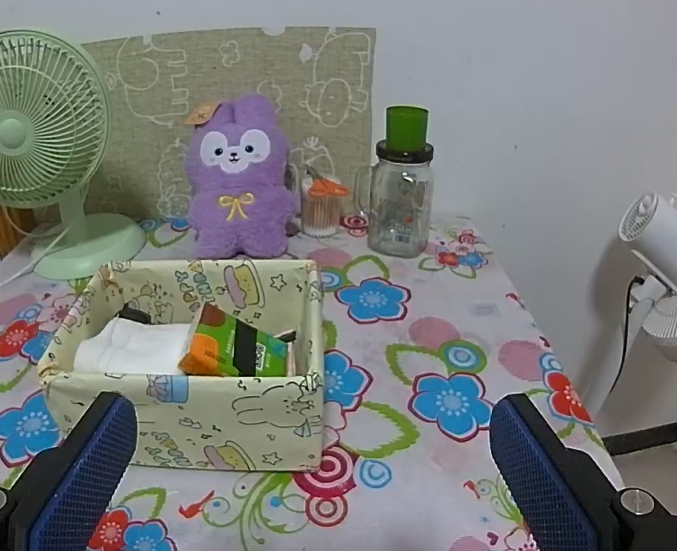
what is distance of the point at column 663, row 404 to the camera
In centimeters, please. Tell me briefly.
Maybe 108.5 centimetres.
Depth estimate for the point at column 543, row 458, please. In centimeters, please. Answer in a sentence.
I'd estimate 8.7 centimetres.
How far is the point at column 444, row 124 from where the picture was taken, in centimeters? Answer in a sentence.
Its depth is about 68.7 centimetres.
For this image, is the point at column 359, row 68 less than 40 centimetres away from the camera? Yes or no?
no
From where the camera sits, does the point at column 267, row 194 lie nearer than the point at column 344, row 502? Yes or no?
no
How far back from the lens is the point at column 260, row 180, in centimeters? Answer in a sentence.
It's roughly 59.9 centimetres from the lens.
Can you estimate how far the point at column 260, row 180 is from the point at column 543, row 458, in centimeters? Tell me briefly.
Approximately 55.3 centimetres.
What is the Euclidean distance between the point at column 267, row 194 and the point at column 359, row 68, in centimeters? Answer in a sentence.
I'd say 22.4 centimetres.
